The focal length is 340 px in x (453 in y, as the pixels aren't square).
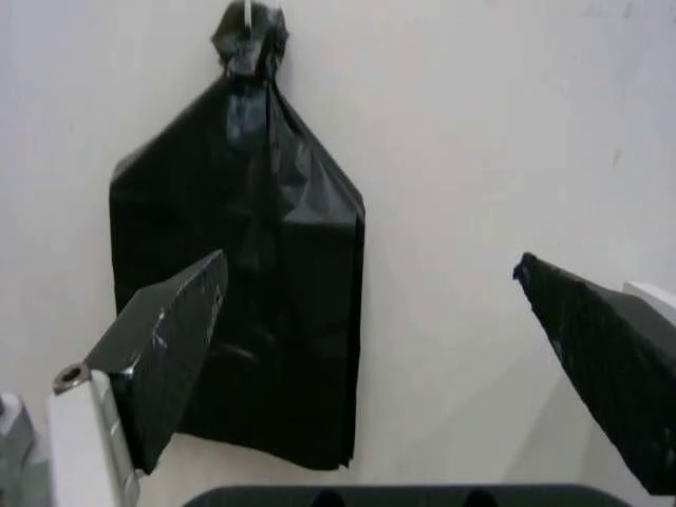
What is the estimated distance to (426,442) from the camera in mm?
490

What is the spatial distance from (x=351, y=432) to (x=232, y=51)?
1.212 ft

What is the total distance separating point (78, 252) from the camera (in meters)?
0.474

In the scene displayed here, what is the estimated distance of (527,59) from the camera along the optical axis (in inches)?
15.56

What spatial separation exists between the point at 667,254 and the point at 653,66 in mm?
171

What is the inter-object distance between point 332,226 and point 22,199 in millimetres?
435

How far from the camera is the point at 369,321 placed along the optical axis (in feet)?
1.524

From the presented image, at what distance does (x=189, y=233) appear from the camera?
0.414 m

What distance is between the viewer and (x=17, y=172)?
459 millimetres

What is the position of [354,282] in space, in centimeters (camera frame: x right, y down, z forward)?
(2.4, 2.3, 38.6)

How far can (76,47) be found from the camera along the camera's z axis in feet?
1.398

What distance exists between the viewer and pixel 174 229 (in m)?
0.412

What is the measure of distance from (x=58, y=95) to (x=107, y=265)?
17.3 cm

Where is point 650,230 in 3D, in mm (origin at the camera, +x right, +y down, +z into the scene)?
(391, -23, 417)

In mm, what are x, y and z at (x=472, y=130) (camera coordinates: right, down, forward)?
(169, -113, 413)

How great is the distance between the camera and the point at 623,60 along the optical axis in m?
0.388

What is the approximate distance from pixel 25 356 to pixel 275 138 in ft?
1.526
